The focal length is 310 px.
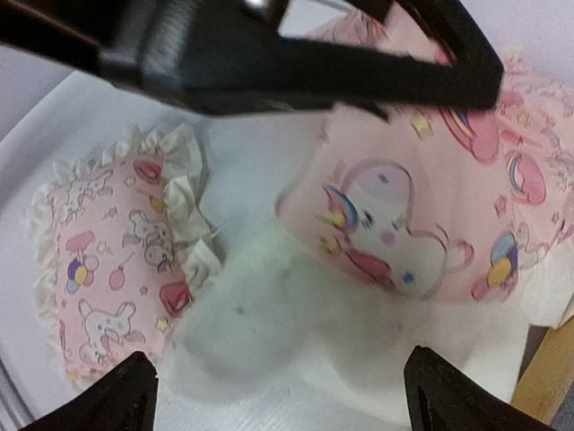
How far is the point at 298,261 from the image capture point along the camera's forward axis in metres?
0.267

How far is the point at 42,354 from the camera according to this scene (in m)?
0.230

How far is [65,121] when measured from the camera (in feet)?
1.183

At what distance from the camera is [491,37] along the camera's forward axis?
1.092ft

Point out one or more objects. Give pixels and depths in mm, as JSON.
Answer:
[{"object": "pillow", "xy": [107, 268], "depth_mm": 212}]

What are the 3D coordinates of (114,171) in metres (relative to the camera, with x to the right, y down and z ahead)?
(-0.153, -0.041, 0.253)

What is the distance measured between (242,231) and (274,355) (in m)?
0.113

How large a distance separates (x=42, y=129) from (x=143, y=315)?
36.7 cm

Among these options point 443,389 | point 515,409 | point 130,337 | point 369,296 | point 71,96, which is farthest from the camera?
point 71,96

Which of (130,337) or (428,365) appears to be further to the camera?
(130,337)

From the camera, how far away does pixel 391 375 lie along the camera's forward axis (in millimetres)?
220

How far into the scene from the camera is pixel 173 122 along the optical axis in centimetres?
33.9

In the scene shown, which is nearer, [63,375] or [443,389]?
[443,389]

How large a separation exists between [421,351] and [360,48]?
0.309 ft

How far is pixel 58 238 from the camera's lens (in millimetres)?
228

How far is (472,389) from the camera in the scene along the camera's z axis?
6.3 centimetres

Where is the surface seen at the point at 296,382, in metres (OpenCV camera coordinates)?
(0.012, 0.134, 0.224)

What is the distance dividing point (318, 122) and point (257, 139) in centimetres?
7.1
